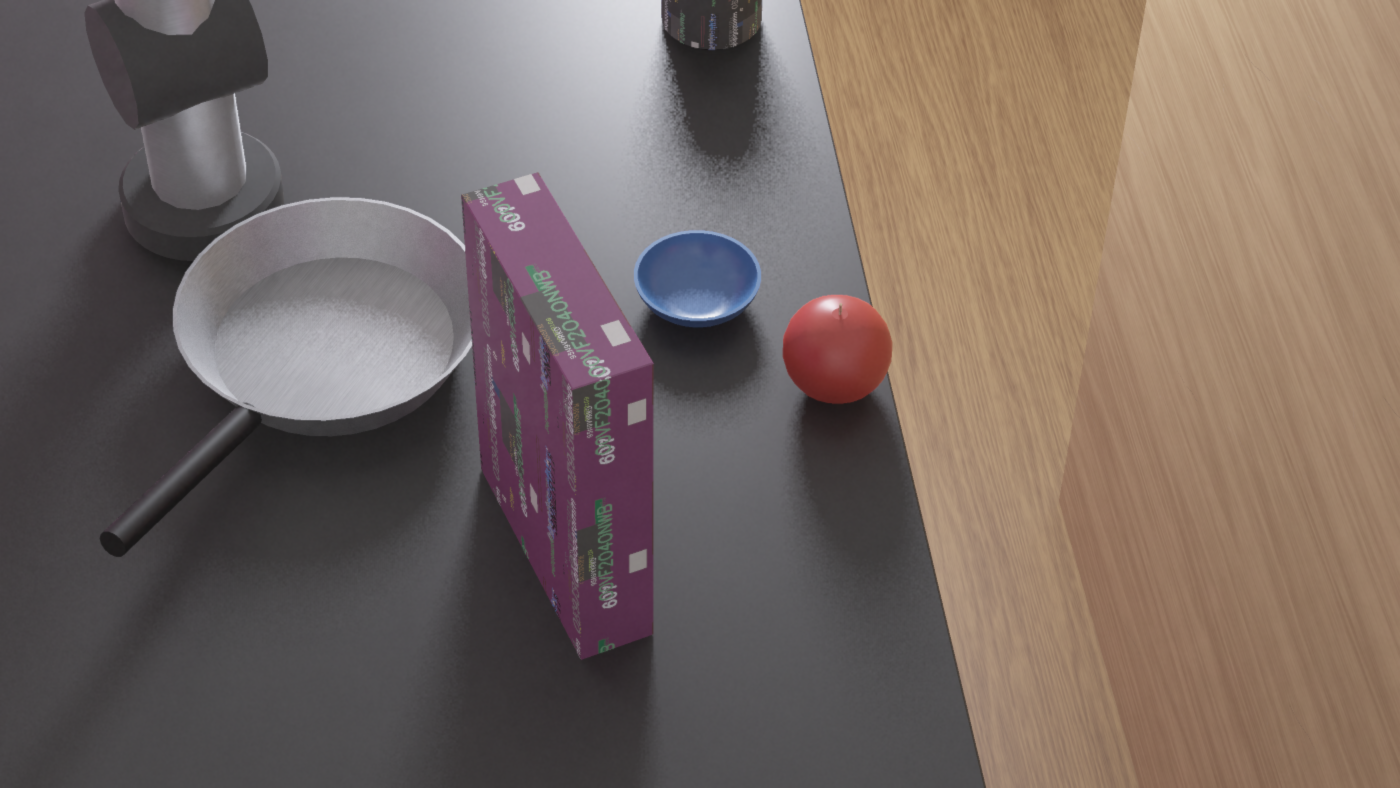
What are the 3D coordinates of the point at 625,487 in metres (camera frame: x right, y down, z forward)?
(-0.049, 0.062, 1.758)

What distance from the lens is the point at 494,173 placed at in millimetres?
2213

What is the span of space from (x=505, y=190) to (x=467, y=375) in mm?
302

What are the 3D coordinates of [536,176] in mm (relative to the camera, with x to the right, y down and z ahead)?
(-111, -147, 1796)

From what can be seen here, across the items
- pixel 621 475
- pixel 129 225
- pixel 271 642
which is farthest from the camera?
pixel 129 225

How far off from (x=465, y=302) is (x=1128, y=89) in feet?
5.67

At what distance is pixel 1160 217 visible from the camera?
2.56 meters

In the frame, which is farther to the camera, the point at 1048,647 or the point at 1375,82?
the point at 1048,647

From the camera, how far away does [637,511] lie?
5.846ft

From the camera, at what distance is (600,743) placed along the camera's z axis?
5.995ft

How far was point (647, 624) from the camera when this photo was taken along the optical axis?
6.163 ft

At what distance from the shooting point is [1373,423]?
2.02m

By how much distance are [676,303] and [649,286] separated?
2.6cm

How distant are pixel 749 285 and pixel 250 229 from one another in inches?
15.70

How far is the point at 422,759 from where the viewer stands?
1816mm

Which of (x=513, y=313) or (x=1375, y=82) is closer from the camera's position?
(x=513, y=313)

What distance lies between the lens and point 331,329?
6.836 ft
